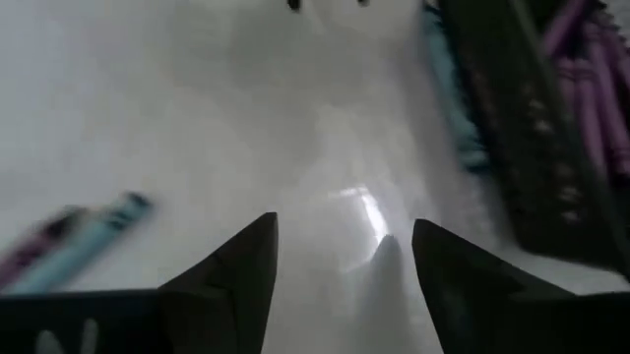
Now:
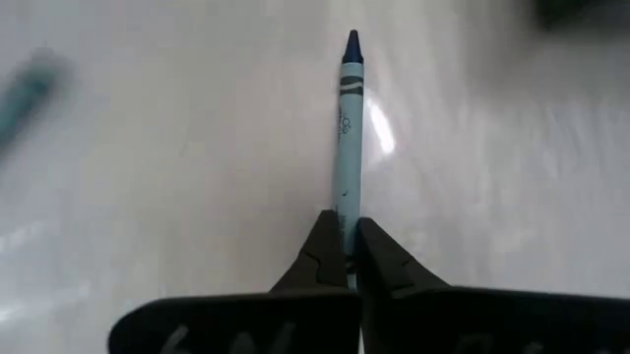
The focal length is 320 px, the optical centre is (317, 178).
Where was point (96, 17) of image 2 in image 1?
[180, 152]
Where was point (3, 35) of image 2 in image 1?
[94, 164]
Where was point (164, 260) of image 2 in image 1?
out of view
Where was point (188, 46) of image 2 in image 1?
[262, 183]
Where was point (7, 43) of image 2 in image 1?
[95, 171]
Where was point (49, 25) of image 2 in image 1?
[137, 156]
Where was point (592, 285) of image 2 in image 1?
out of view
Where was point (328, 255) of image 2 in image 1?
on the gripper
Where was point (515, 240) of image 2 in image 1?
out of view
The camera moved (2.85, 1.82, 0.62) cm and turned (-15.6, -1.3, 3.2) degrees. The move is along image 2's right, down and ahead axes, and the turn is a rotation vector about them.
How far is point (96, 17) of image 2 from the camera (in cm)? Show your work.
Match in image 1: (180, 152)
Lens distortion: small
Corrected for the turn = (180, 152) rotated by (15.6, 1.3, -3.2) degrees = (177, 69)
Shift in x = 177 - 96 = 81 px
Pixels from centre = 177 - 317 = -140 px
Depth = (focal length * move right - pixels from centre * move ahead) / shift = (320 * 2.85 - (-140) * 0.62) / 81 = (912 - (-86.8)) / 81 = 998.8 / 81 = 12.3 cm
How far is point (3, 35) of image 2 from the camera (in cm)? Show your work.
Match in image 1: (94, 164)
Lens distortion: small
Corrected for the turn = (94, 164) rotated by (15.6, 1.3, -3.2) degrees = (92, 87)
Shift in x = 92 - 3 = 89 px
Pixels from centre = 92 - 317 = -225 px
Depth = (focal length * move right - pixels from centre * move ahead) / shift = (320 * 2.85 - (-225) * 0.62) / 89 = (912 - (-139.5)) / 89 = 1051.5 / 89 = 11.8 cm
